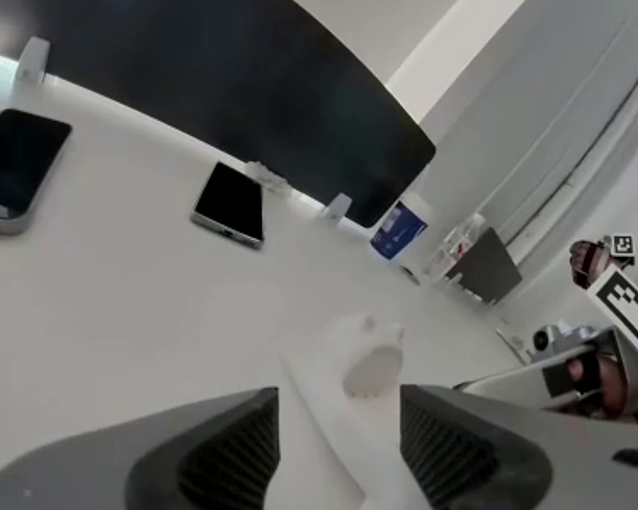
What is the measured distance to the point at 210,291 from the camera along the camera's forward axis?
0.18 m

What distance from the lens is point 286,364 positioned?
167 millimetres

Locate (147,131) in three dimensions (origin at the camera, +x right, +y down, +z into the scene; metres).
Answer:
(-0.232, -0.166, 0.298)

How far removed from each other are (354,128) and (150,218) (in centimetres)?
35.2

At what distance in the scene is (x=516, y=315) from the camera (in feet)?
4.64

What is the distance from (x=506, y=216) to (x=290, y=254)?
45.89 inches

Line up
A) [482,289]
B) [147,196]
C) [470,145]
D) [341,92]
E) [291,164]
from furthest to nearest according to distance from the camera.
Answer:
1. [482,289]
2. [470,145]
3. [291,164]
4. [341,92]
5. [147,196]

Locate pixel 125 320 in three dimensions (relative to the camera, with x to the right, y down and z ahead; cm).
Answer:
(-10.6, 3.4, 12.1)

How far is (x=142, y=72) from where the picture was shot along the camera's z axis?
26.5cm

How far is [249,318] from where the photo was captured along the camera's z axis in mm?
181

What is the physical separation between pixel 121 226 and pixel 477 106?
2.622ft

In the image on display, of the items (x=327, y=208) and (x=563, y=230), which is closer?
(x=327, y=208)

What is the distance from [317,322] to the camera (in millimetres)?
227

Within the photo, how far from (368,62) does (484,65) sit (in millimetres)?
287

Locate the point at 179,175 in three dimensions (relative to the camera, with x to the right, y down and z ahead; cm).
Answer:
(-15.8, -9.0, 27.0)

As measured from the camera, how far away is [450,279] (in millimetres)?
885

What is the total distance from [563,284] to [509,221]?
767 mm

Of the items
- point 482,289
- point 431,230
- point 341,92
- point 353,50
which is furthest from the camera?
point 482,289

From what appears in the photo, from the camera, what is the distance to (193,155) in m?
0.33

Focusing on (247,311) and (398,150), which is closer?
(247,311)

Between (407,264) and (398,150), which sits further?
(407,264)

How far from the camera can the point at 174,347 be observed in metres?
0.13

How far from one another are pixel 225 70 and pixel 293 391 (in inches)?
15.21
